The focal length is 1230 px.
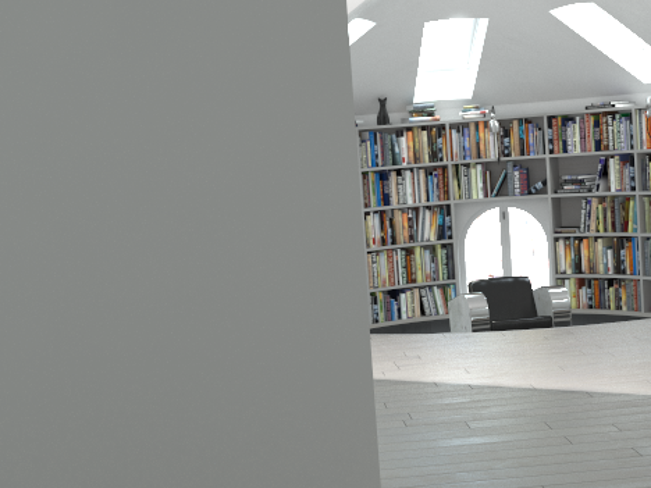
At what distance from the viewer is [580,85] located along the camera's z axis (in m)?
11.7

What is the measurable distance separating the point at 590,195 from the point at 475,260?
25071mm

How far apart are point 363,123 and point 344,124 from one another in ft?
27.5

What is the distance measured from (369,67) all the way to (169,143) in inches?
307

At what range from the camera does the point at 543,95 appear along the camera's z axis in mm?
11959

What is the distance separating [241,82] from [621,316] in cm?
846

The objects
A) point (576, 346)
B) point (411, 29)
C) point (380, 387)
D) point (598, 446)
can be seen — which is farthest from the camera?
point (411, 29)

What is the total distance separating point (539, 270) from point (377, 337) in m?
29.8

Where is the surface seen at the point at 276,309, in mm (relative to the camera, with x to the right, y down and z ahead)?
(-149, 198, 3722)

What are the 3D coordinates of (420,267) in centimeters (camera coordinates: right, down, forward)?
(92, 23, 1199)

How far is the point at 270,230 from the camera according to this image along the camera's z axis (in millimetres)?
3701

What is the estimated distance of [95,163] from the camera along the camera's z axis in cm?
365

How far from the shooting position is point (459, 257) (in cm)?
1250

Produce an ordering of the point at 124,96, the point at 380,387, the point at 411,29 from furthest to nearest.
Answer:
the point at 411,29
the point at 380,387
the point at 124,96

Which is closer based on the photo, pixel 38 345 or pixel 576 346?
pixel 38 345

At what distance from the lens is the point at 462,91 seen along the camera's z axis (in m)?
12.1

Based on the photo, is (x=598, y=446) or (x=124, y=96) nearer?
(x=124, y=96)

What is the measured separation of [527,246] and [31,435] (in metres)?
33.9

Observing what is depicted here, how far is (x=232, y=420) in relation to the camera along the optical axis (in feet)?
12.3

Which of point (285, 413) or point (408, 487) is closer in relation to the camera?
point (285, 413)

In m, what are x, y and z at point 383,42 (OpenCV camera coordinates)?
(0.51, -1.79, 10.99)

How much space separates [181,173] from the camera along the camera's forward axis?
12.0 ft

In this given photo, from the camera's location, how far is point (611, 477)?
4401 mm
